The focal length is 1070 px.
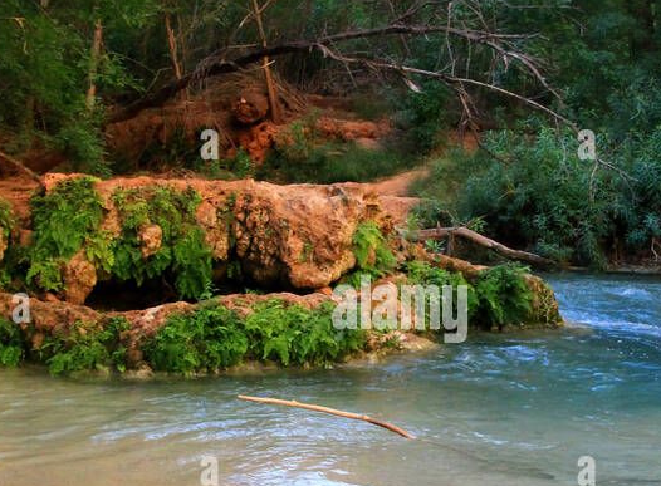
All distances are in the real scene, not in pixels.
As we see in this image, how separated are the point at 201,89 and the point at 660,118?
33.9 ft

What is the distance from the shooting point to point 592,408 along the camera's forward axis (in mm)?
9392

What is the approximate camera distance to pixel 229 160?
25551 millimetres

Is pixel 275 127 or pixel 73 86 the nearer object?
pixel 73 86

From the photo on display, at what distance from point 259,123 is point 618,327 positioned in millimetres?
14735

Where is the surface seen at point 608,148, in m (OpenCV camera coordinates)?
(5.93, -1.99, 22.83)

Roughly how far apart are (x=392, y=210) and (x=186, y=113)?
12012mm

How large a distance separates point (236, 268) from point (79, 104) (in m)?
7.24

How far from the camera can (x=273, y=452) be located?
760cm

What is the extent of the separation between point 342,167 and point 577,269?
7.54m

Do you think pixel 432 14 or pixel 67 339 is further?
pixel 432 14

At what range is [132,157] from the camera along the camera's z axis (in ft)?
83.1

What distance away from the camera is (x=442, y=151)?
25886 mm

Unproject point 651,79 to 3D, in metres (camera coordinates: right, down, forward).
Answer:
(7.64, -3.85, 25.62)

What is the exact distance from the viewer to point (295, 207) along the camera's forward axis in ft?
39.6

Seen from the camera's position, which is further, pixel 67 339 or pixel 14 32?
pixel 14 32

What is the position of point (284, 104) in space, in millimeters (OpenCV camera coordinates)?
(-1135, -3470, 28073)

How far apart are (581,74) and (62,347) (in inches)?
707

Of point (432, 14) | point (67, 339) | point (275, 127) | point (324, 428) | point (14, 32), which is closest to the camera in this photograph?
point (324, 428)

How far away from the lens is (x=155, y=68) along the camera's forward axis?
89.1 feet

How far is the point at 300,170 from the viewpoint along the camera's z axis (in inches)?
1014

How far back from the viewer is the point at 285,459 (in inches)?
292

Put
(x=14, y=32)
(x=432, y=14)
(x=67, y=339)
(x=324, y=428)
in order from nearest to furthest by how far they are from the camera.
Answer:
(x=324, y=428)
(x=67, y=339)
(x=14, y=32)
(x=432, y=14)
